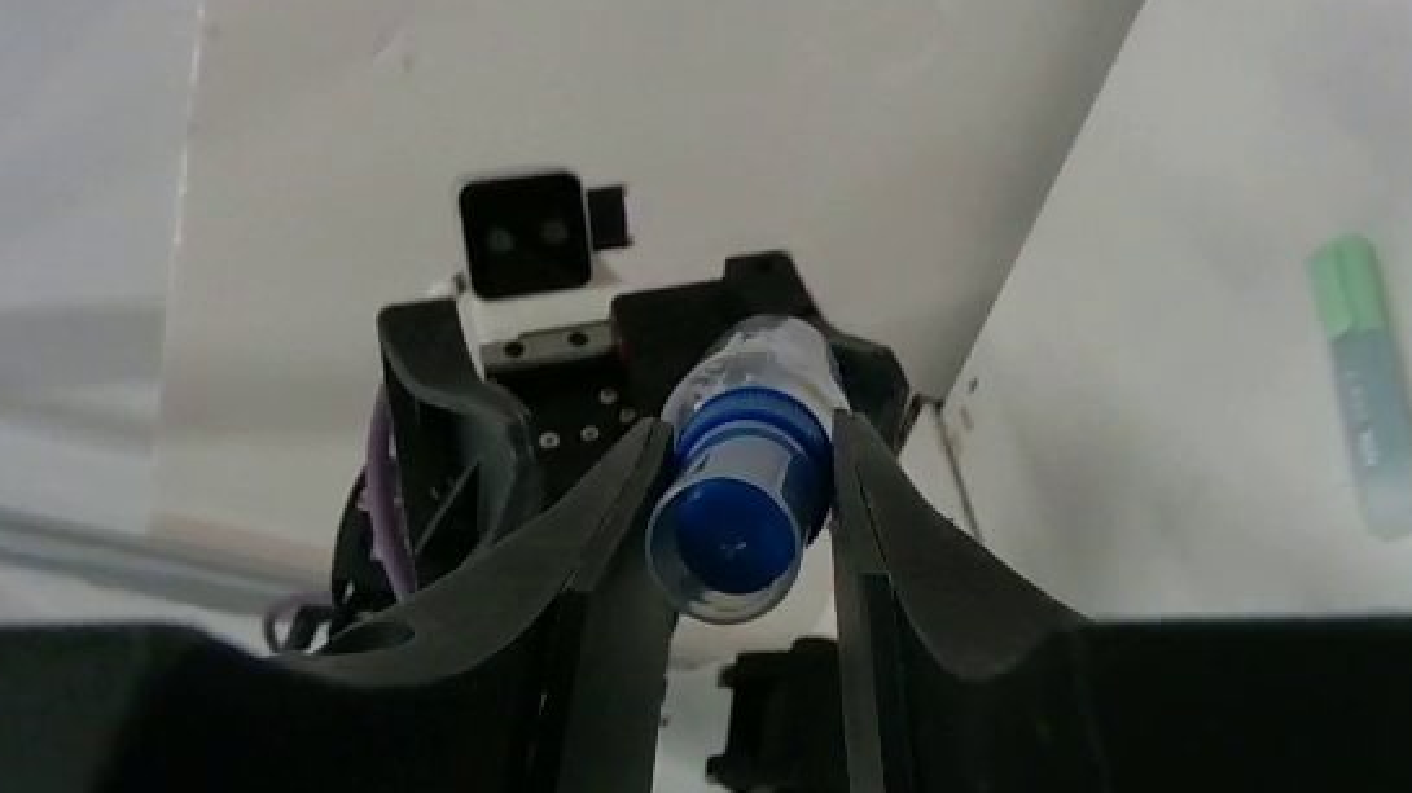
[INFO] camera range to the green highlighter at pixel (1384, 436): 0.353 meters
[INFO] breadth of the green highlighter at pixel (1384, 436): 0.022 meters
